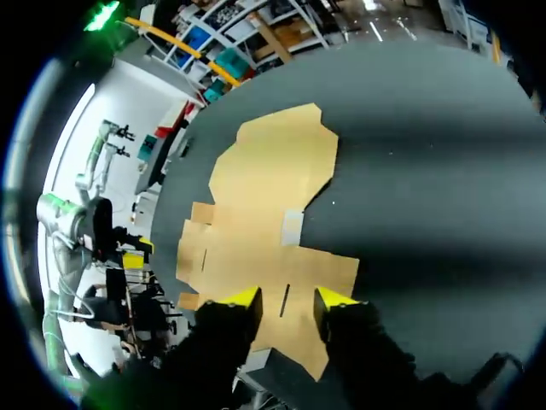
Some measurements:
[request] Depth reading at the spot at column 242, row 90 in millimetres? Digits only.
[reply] 443
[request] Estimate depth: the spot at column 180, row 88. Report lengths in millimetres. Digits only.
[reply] 2218
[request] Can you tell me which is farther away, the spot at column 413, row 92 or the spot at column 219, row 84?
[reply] spot at column 219, row 84
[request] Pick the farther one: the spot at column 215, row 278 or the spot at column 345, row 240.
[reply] spot at column 215, row 278
